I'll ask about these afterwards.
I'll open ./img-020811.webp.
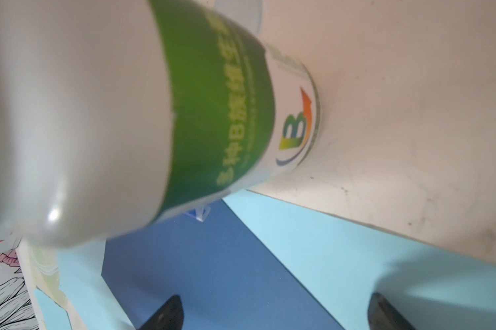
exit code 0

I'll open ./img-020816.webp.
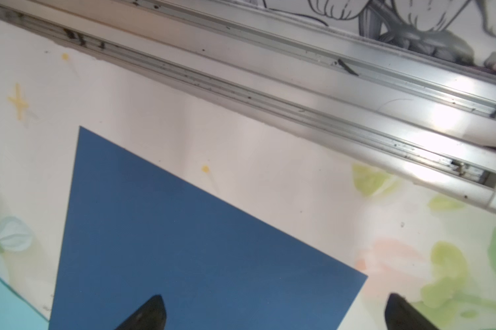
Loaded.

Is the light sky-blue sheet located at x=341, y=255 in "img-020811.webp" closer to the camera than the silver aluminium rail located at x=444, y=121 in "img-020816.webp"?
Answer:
Yep
